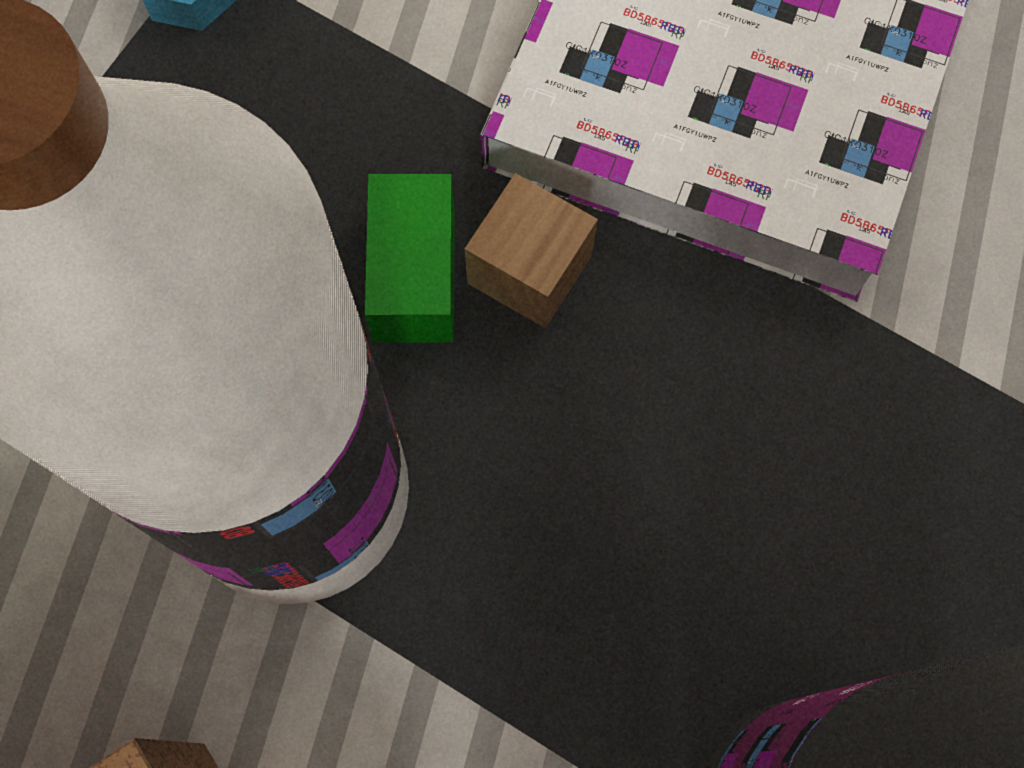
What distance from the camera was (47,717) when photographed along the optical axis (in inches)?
18.83

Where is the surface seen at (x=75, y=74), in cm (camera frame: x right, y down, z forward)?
(-6.8, -4.8, 20.4)

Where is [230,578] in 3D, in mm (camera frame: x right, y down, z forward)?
(-93, 64, 431)

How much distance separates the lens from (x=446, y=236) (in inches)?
19.53

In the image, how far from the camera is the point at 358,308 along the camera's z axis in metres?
0.523

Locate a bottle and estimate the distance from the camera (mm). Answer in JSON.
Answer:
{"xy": [185, 326], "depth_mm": 248}

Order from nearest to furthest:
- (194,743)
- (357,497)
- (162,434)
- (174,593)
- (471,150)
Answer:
(162,434) → (357,497) → (194,743) → (174,593) → (471,150)

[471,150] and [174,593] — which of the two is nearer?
[174,593]

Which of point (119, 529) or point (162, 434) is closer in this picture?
point (162, 434)

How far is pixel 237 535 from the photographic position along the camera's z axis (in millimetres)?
351

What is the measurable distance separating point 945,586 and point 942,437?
0.190 ft

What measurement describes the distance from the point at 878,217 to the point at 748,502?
120 mm

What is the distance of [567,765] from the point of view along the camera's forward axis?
47.4 cm

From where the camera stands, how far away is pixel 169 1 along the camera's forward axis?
21.25 inches

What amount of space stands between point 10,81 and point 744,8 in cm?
38.0

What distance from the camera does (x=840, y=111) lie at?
51.4 centimetres

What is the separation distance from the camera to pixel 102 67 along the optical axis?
0.553 m

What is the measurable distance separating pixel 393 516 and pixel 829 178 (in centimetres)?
21.1
